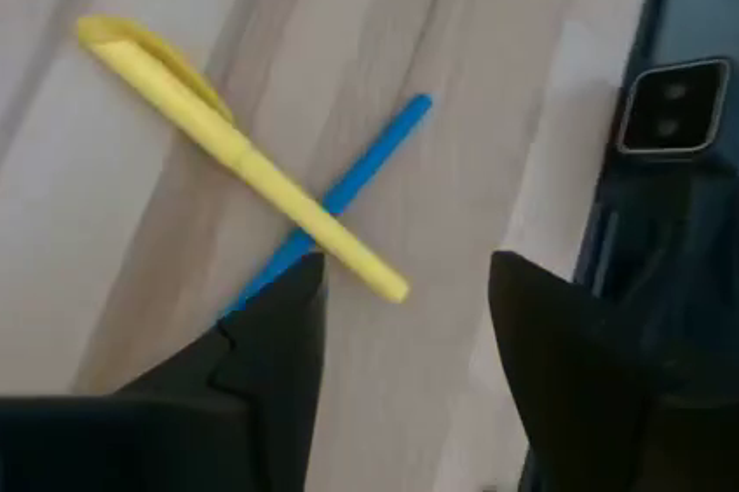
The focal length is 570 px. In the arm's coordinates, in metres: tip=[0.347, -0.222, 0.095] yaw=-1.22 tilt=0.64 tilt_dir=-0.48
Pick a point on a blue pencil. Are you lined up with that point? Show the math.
Blue pencil: pixel (354, 187)
Spot straight below the gripper: (250, 255)
Offset right in the image ≈ 0.039 m
Offset up in the image ≈ 0.025 m
Image right, in the arm's axes = (cos(yaw), sin(yaw)) = (cos(-1.22), sin(-1.22)) = (0.344, -0.939)
Image up, in the arm's axes = (-sin(yaw), cos(yaw)) = (0.939, 0.344)
Move = offset right × image right + offset up × image up = 0.039 × (0.344, -0.939) + 0.025 × (0.939, 0.344) = (0.037, -0.028) m
Goal = tip + move = (0.347, -0.222) + (0.037, -0.028) = (0.384, -0.250) m
Distance to move = √(0.037² + (-0.028)²) = 0.046 m
Lined up (within 0.02 m)? 0.046 ≥ 0.02, so no
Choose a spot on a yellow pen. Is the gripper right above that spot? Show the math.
Yellow pen: pixel (237, 159)
Spot straight below the gripper: (250, 255)
Offset right in the image ≈ -0.010 m
Offset up in the image ≈ 0.032 m
Image right, in the arm's axes = (cos(yaw), sin(yaw)) = (cos(-1.22), sin(-1.22)) = (0.344, -0.939)
Image up, in the arm's axes = (-sin(yaw), cos(yaw)) = (0.939, 0.344)
Move = offset right × image right + offset up × image up = -0.010 × (0.344, -0.939) + 0.032 × (0.939, 0.344) = (0.027, 0.020) m
Goal = tip + move = (0.347, -0.222) + (0.027, 0.020) = (0.374, -0.202) m
Distance to move = √(0.027² + 0.020²) = 0.034 m
Lined up (within 0.02 m)? 0.034 ≥ 0.02, so no
